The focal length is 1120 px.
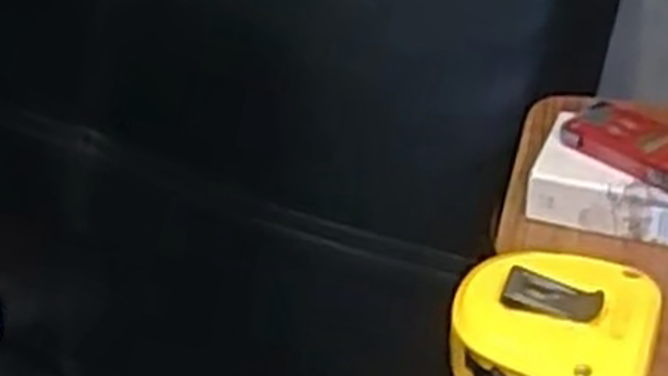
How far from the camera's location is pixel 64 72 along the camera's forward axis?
3.325 ft

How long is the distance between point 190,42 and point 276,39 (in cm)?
9.0

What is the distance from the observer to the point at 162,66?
94.8 cm

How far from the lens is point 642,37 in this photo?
788 millimetres

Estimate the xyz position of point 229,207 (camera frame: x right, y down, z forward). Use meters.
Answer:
(-0.076, 0.014, 0.811)

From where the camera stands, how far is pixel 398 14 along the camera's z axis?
77.0cm

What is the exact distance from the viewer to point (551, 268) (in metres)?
0.41

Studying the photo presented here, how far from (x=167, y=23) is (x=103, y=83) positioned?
10.8 cm

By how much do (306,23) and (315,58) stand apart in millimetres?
28

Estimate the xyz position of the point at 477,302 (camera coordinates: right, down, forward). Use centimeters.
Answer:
(4.9, 3.9, 39.8)

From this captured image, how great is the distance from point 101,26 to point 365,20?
0.29 meters

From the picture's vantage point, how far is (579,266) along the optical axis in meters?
0.41

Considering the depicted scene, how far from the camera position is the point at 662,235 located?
46.5 centimetres

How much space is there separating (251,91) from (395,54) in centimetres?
15.9

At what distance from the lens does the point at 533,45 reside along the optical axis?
27.39 inches

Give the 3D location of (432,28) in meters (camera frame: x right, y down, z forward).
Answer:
(0.065, -0.105, 0.743)

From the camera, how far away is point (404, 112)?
32.02 inches
